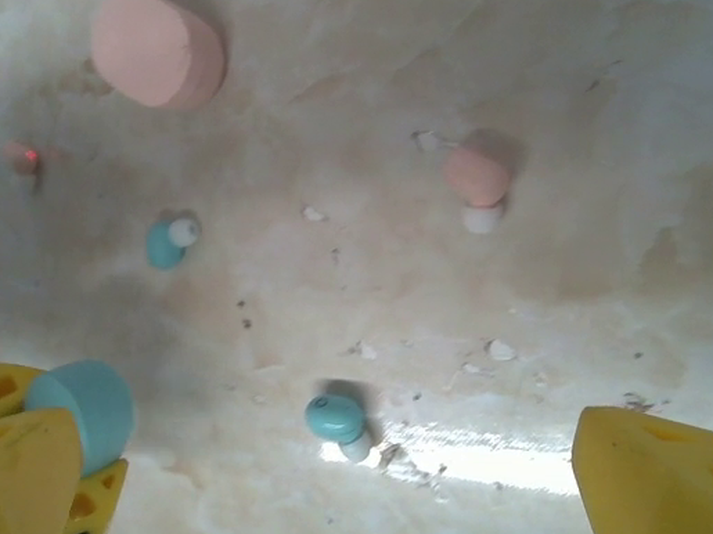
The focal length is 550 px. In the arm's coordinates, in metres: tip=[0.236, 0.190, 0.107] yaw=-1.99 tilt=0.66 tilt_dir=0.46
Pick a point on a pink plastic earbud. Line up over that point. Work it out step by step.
Pink plastic earbud: pixel (476, 179)
Spot straight below the gripper: (478, 322)
Gap right in the picture ≈ 0.001 m
Gap up in the picture ≈ 0.047 m
Picture right, in the arm's axes = (cos(yaw), sin(yaw)) = (cos(-1.99), sin(-1.99)) = (-0.407, -0.913)
Picture up, in the arm's axes = (-sin(yaw), cos(yaw)) = (0.913, -0.407)
Move = gap right * picture right + gap up * picture up = 0.001 * (-0.407, -0.913) + 0.047 * (0.913, -0.407) = (0.043, -0.020) m
Goal = tip + move = (0.236, 0.190) + (0.043, -0.020) = (0.279, 0.170) m
Length of the move = sqrt(0.043^2 + (-0.020)^2) = 0.047 m
Lined up to begin with (within 0.02 m)? 0.047 >= 0.02, so no
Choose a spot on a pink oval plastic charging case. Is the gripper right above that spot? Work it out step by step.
Pink oval plastic charging case: pixel (158, 46)
Spot straight below the gripper: (478, 322)
Gap right in the picture ≈ -0.116 m
Gap up in the picture ≈ 0.100 m
Picture right, in the arm's axes = (cos(yaw), sin(yaw)) = (cos(-1.99), sin(-1.99)) = (-0.407, -0.913)
Picture up, in the arm's axes = (-sin(yaw), cos(yaw)) = (0.913, -0.407)
Move = gap right * picture right + gap up * picture up = -0.116 * (-0.407, -0.913) + 0.100 * (0.913, -0.407) = (0.139, 0.065) m
Goal = tip + move = (0.236, 0.190) + (0.139, 0.065) = (0.375, 0.255) m
Length of the move = sqrt(0.139^2 + 0.065^2) = 0.153 m
Lined up (within 0.02 m)? 0.153 >= 0.02, so no
